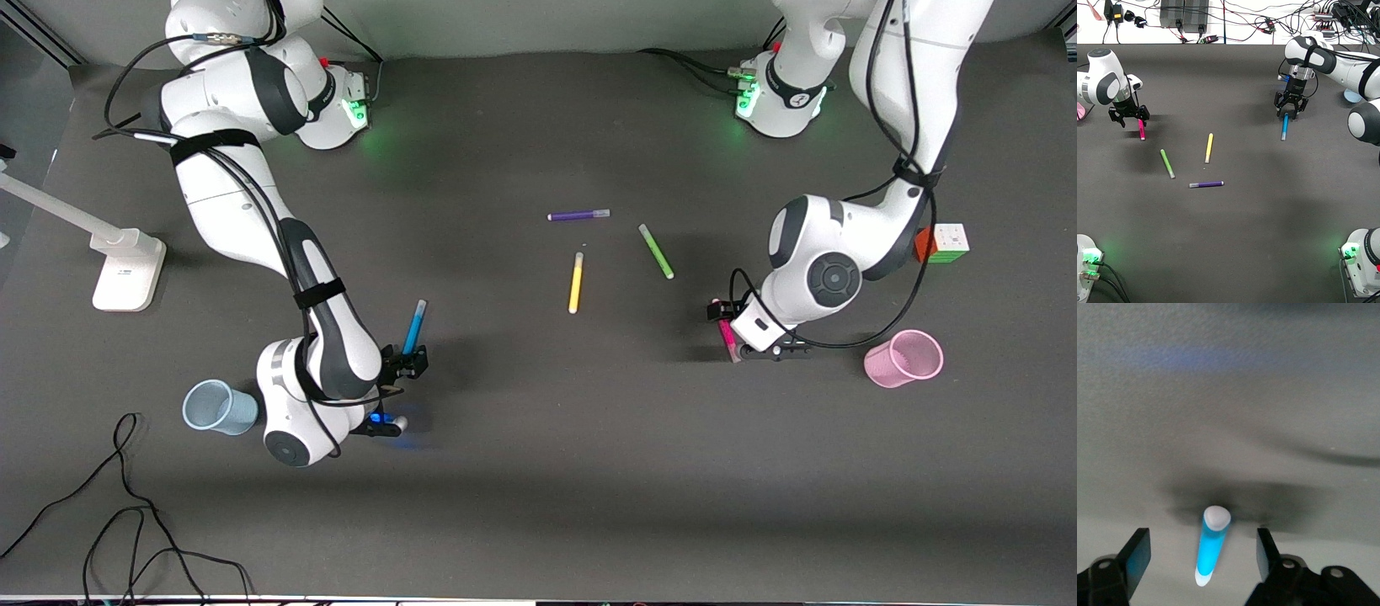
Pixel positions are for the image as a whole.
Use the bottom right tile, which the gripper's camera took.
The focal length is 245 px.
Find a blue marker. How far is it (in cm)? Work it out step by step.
Location: (1211, 550)
Opposite edges: (1199, 543), (1221, 549)
Apparent span = √((1221 - 1199)² + (549 - 543)²) = 23 px
Real span ≈ 1.5 cm
Distance = focal length × real span / apparent span = 245 × 1.5 / 23 = 16.0 cm
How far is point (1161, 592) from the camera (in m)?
0.359
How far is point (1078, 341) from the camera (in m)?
0.082
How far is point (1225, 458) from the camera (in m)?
0.111
